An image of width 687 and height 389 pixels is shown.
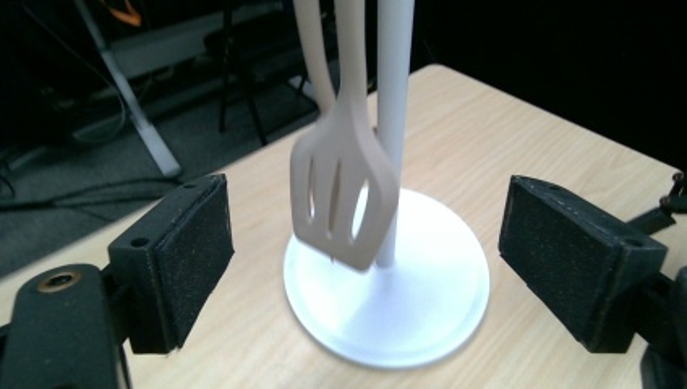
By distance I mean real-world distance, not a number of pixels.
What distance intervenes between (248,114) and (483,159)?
1.40 meters

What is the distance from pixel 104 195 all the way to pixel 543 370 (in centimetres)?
151.0

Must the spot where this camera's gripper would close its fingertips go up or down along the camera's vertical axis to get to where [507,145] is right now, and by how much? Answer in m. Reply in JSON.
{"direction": "up", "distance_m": 0.074}

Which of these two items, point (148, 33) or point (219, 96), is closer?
point (148, 33)

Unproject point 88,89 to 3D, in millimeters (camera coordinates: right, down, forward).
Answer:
(-1248, -514, 1707)

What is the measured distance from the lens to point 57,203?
1314 mm

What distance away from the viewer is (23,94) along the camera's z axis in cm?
125.1

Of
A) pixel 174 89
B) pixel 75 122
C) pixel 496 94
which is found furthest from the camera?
pixel 174 89

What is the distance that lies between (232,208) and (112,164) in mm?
1318

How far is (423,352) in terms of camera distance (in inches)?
11.94

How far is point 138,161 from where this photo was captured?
146.8 cm

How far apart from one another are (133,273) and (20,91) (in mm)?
1657

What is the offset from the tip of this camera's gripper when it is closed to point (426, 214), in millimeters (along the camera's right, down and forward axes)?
(87, 21, 295)

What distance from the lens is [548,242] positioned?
0.09 m

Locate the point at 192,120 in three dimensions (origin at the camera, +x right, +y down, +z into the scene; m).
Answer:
(-0.715, -0.351, 1.659)

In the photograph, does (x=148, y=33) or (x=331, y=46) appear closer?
(x=331, y=46)

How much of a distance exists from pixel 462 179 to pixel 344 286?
0.22 m

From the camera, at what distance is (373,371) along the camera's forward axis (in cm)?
30.3

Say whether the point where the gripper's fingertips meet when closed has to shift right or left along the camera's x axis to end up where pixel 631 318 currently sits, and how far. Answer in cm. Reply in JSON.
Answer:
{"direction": "right", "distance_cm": 4.9}

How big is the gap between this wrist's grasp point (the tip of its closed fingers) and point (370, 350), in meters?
0.24

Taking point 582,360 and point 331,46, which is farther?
point 331,46

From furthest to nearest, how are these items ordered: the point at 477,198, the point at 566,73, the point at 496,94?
the point at 566,73 → the point at 496,94 → the point at 477,198

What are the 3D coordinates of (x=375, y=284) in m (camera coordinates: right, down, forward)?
(0.032, 0.089, 0.349)

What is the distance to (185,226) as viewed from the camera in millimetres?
76

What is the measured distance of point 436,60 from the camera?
1.51 m

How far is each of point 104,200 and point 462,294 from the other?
1.42 meters

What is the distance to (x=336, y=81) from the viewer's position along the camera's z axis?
1897 mm
